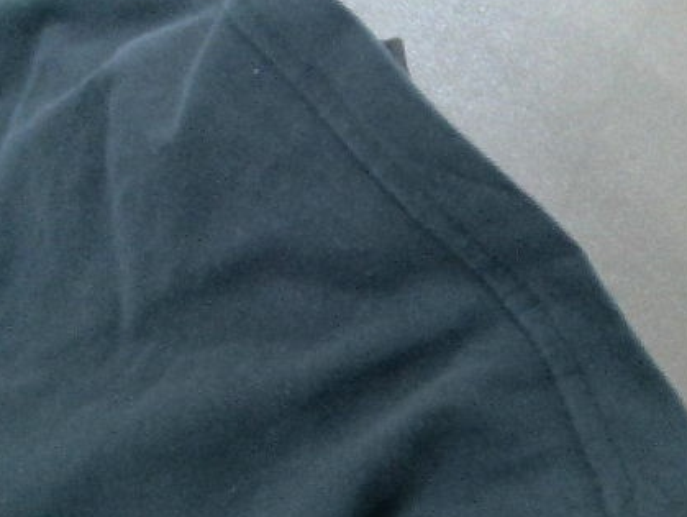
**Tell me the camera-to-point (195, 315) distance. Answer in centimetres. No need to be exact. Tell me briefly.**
Around 19 centimeters.

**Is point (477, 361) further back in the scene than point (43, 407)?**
No.

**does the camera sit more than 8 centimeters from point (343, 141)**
Yes.

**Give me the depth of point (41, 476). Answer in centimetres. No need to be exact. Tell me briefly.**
Roughly 19 centimeters.

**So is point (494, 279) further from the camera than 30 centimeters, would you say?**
No.

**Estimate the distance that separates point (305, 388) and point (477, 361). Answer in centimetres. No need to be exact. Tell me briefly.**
Straight line: 4 centimeters.

